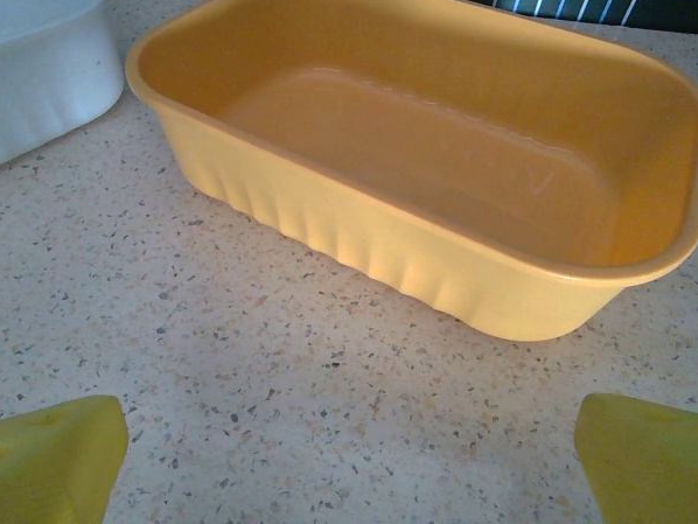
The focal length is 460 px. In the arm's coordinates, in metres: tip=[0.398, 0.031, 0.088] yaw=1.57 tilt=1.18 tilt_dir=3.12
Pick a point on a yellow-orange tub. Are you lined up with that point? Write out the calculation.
Yellow-orange tub: pixel (434, 152)
Going straight down, the gripper lands at: (337, 505)
Offset right in the image ≈ 0.054 m
Offset up in the image ≈ 0.180 m
Image right, in the arm's axes = (cos(yaw), sin(yaw)) = (cos(1.57), sin(1.57)) = (0.001, 1.000)
Image up, in the arm's axes = (-sin(yaw), cos(yaw)) = (-1.000, 0.001)
Move = offset right × image right + offset up × image up = 0.054 × (0.001, 1.000) + 0.180 × (-1.000, 0.001) = (-0.180, 0.054) m
Target = tip + move = (0.398, 0.031) + (-0.180, 0.054) = (0.218, 0.085) m
Length of the move = √((-0.180)² + 0.054²) = 0.188 m
Lined up (within 0.02 m)? 0.188 ≥ 0.02, so no
